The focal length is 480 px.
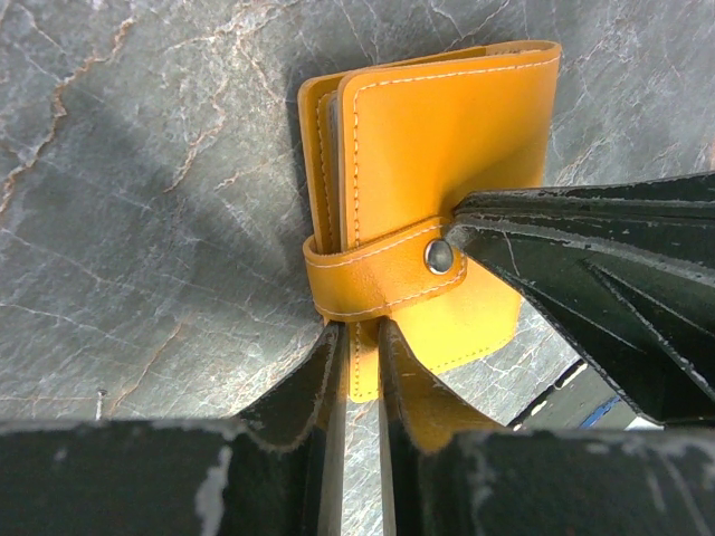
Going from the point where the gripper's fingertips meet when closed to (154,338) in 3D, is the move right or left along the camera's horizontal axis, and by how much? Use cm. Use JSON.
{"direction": "left", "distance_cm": 5.4}

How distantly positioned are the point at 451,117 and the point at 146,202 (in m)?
0.075

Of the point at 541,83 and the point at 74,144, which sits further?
the point at 541,83

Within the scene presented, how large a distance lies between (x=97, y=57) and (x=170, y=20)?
16mm

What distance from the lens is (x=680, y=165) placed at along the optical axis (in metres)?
0.220

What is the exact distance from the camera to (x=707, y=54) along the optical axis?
19.1cm

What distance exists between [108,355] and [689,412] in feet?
0.488

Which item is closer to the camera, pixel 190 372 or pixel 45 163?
pixel 45 163

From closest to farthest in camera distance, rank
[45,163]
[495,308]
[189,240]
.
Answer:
[45,163], [189,240], [495,308]

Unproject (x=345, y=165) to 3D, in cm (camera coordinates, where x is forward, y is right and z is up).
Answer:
(11.1, -0.3, 2.3)

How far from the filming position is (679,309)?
0.367 ft

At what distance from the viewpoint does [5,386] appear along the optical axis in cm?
11.3

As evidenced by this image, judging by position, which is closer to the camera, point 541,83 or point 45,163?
point 45,163

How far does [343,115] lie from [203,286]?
0.057m

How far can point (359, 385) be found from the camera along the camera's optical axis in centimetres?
11.1

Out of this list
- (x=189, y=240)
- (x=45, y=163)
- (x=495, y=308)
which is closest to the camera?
(x=45, y=163)

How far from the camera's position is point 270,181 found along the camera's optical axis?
0.123 m

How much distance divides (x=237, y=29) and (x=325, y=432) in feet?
0.277

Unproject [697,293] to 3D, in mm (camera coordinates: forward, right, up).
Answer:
(104, 75, -6)

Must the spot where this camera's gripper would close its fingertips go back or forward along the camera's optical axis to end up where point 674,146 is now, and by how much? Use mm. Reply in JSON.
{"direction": "forward", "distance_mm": 61}

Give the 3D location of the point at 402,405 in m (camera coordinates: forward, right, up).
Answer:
(0.081, 0.008, -0.023)

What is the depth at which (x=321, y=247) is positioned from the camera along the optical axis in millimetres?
127

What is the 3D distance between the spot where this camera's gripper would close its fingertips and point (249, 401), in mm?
42

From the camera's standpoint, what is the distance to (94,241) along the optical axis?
108 millimetres

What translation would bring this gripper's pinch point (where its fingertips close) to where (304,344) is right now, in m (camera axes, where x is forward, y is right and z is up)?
(0.004, -0.018, -0.005)

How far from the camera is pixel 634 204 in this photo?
0.106m
